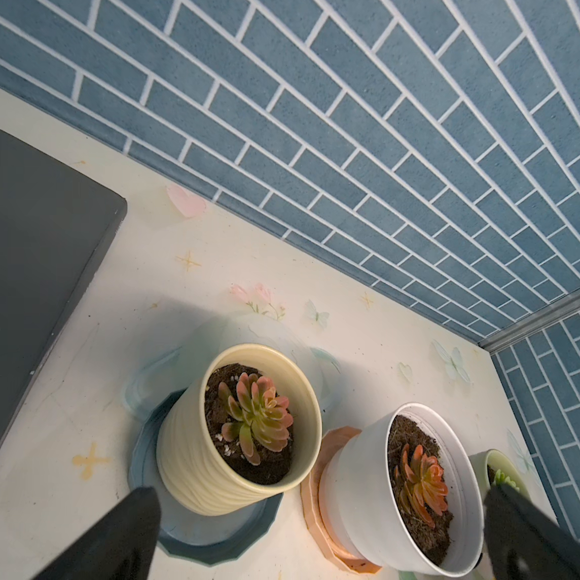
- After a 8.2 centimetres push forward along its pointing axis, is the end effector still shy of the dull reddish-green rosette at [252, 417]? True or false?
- true
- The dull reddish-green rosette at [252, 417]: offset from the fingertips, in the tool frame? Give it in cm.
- Move 5.2 centimetres to the left, 10.2 centimetres down and 12.4 centimetres forward.
